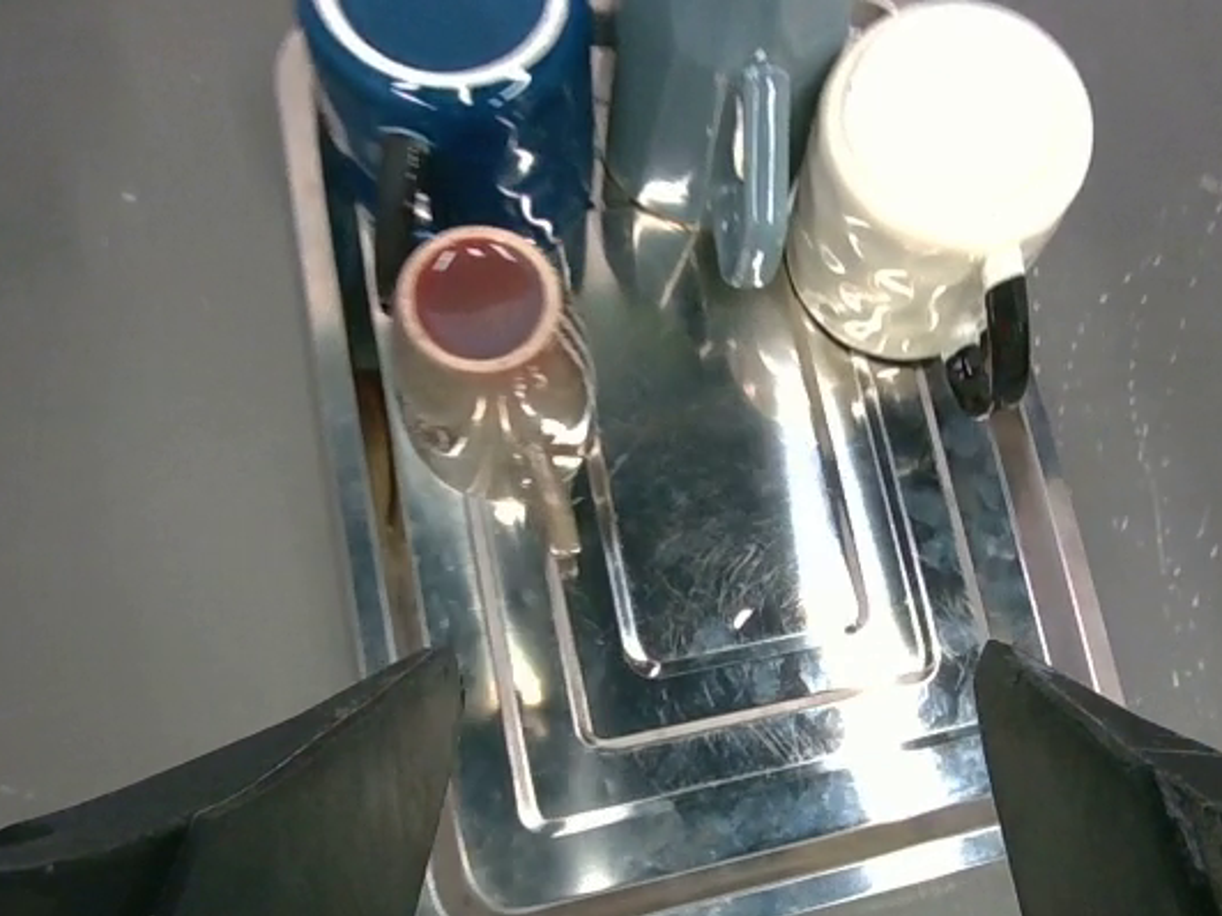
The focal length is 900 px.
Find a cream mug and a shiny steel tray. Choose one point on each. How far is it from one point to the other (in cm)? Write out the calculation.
Cream mug: at (951, 143), depth ≈ 26.3 cm
Shiny steel tray: at (721, 735), depth ≈ 31.0 cm
Gap in the image plane ≈ 19.5 cm
Depth gap = 31.0 − 26.3 = 4.7 cm
Distance = √(gap in the image plane² + depth gap²) = √(19.5² + 4.7²) = 20.1 cm
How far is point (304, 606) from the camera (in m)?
0.295
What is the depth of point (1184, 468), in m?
0.361
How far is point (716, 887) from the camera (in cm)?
29.9
